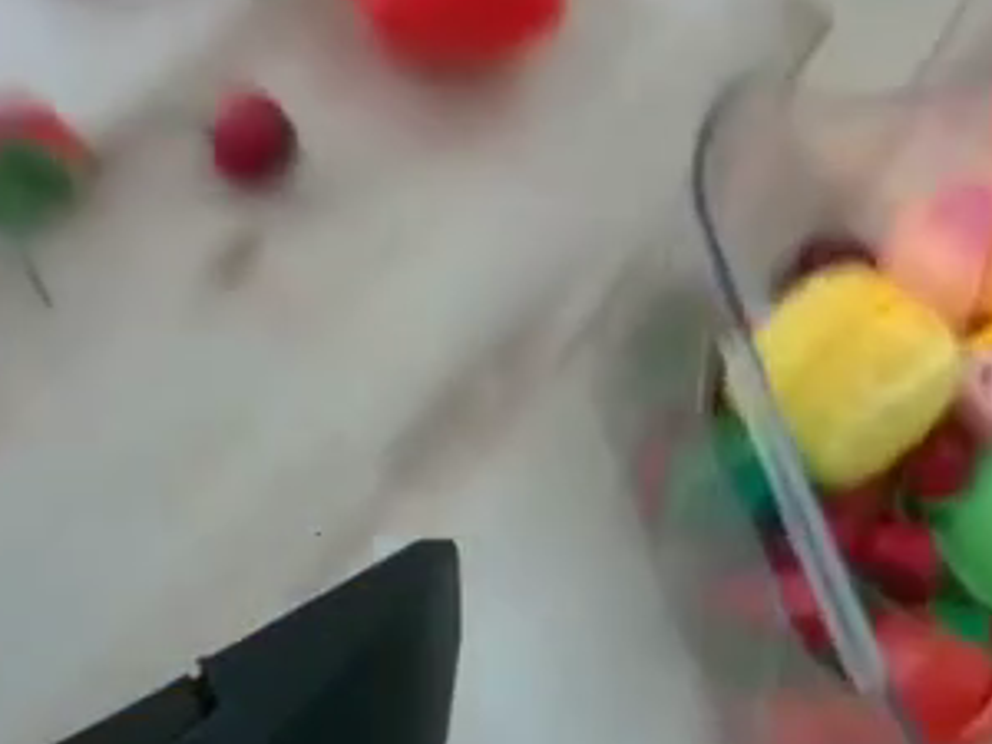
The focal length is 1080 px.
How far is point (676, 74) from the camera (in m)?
0.34
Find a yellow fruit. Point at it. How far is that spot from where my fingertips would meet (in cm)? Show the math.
Where the fingertips would meet: at (746, 588), depth ≈ 11.0 cm
Yellow fruit: at (861, 368), depth ≈ 25.2 cm
Forward = object depth - fingertip depth = 25.2 - 11.0 = 14.2 cm
Right of the fingertips ≈ 4.0 cm
Down from the fingertips ≈ -2.7 cm
Distance = √(forward² + right² + down²) = √(14.2² + 4.0² + (-2.7)²) = 15.0 cm
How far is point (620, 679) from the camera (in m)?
0.28
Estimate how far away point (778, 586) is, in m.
0.27
